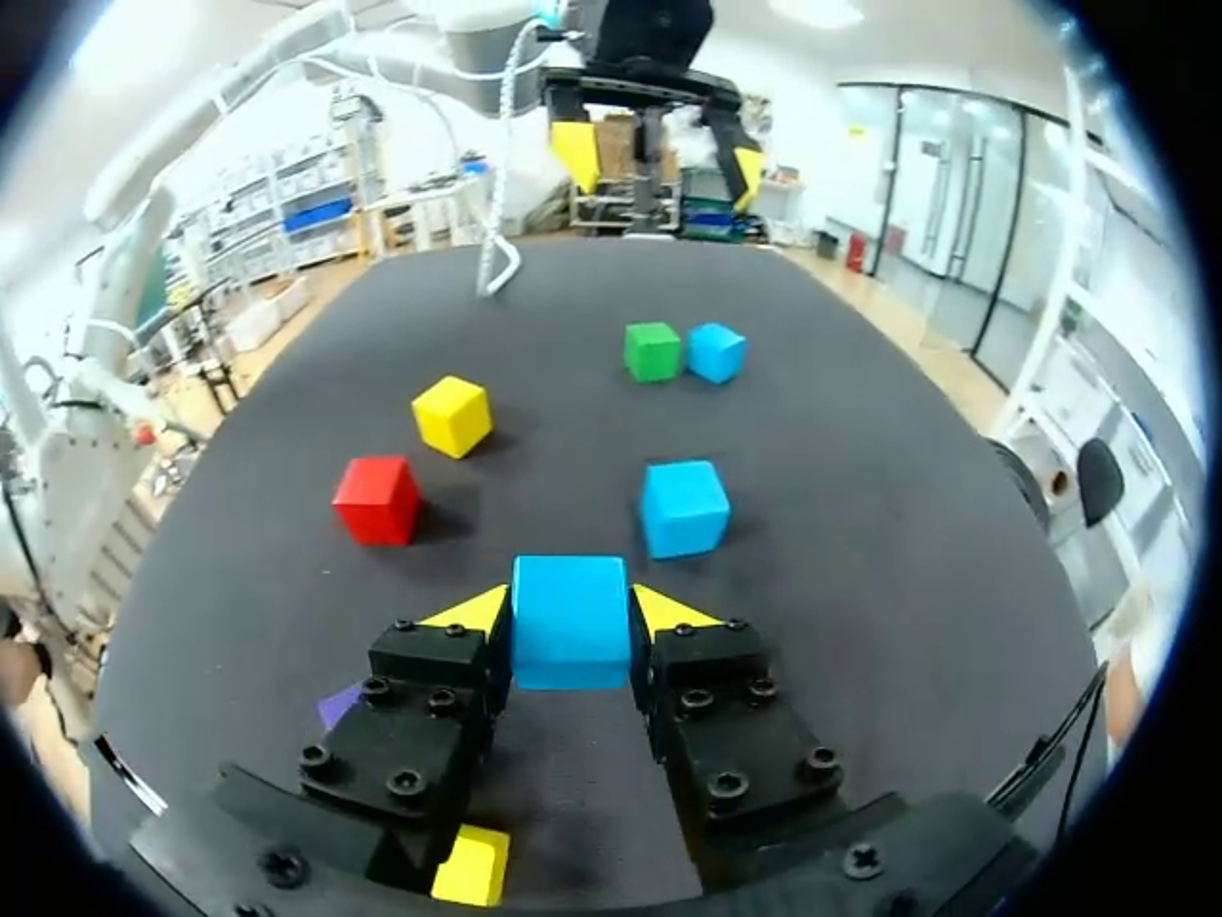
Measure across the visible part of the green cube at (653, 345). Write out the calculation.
Real size ≈ 4.1 cm
Edge pixels: (653, 323), (653, 381)
Size in pixels = 381 − 323 = 58 px
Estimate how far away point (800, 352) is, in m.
0.318
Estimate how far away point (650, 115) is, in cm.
173.3
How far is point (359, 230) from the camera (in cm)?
324.7
